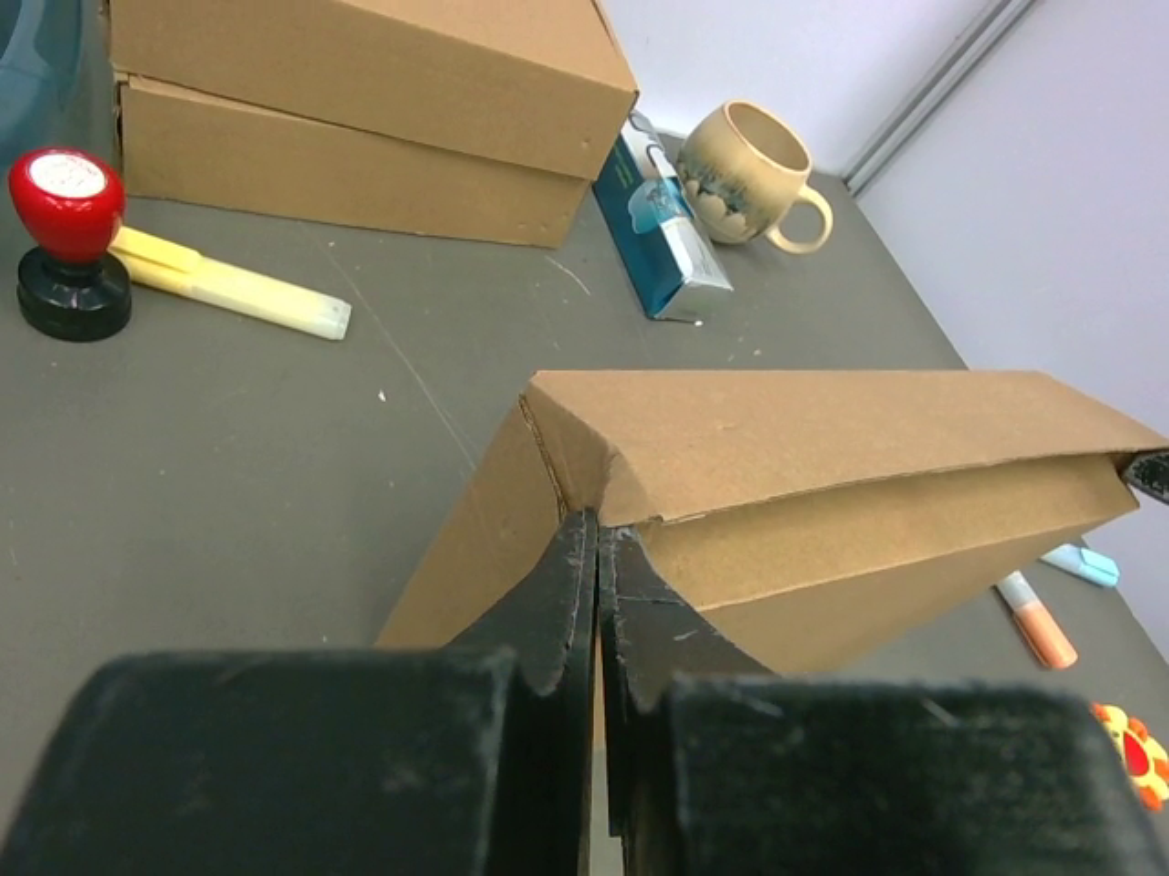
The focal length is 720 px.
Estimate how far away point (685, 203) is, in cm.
52.8
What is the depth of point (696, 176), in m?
0.555
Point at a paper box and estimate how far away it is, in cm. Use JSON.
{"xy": [822, 510], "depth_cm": 20.2}
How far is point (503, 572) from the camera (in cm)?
17.7
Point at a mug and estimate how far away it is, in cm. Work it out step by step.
Position in the image: (744, 165)
Endpoints: (716, 112), (786, 251)
Apparent span = √((786 − 716)² + (251 − 112)²) = 156 px
Actual span ≈ 12.5 cm
Distance = focal length × actual span ÷ apparent span = 720 × 12.5 ÷ 156 = 57.7 cm
